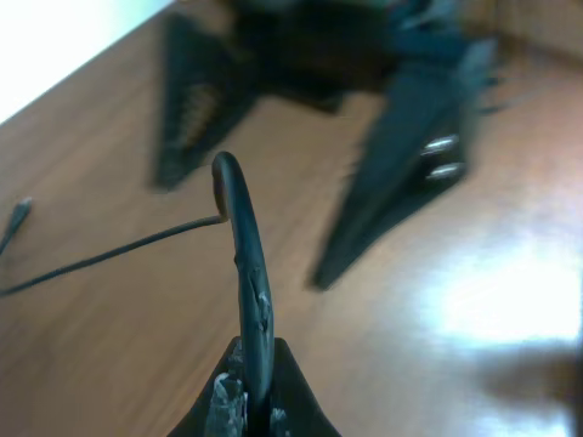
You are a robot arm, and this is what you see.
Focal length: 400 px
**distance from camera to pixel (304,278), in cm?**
42.4 cm

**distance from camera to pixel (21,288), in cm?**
37.8 cm

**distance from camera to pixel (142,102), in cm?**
54.6 cm

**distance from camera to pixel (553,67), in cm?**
71.0 cm

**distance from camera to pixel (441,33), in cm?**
11.8 cm

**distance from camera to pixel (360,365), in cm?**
38.1 cm

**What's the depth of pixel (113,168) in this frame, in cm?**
47.5 cm

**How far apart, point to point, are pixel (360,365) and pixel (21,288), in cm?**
34.5 cm

